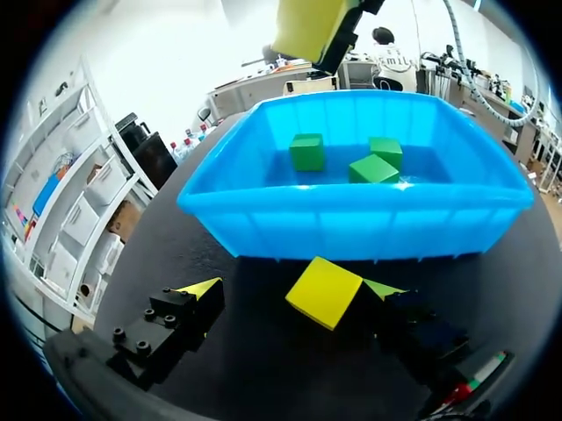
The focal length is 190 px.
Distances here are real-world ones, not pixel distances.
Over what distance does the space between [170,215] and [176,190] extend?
0.190 ft

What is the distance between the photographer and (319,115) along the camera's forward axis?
18.8cm

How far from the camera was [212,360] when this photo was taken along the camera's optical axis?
0.09m

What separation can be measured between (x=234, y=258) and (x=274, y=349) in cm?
8.1

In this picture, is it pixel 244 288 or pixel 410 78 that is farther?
pixel 410 78

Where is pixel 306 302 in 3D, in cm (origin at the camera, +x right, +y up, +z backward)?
(0.9, -4.4, -8.6)

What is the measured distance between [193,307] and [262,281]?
2.51 inches

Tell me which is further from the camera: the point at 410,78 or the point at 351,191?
the point at 410,78

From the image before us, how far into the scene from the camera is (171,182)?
0.895 feet

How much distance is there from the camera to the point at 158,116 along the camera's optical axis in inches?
55.97

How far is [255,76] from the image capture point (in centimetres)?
171.0

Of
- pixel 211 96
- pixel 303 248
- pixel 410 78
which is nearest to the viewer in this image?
pixel 303 248

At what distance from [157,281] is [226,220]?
13.1 cm

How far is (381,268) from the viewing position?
4.46 inches

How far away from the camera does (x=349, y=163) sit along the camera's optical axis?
0.19 metres

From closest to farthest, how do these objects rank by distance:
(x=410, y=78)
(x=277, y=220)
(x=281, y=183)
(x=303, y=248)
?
(x=277, y=220) → (x=303, y=248) → (x=281, y=183) → (x=410, y=78)

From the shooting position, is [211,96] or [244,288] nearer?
[244,288]

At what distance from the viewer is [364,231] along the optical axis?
3.46 inches

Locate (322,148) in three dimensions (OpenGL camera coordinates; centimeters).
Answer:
(3.4, 6.8, -18.1)

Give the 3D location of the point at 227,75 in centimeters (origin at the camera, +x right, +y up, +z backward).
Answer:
(-100.2, 225.7, -225.9)

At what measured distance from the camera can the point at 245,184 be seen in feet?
0.50

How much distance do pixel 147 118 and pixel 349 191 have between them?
7.143 ft

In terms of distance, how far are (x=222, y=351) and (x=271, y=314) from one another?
0.05 metres
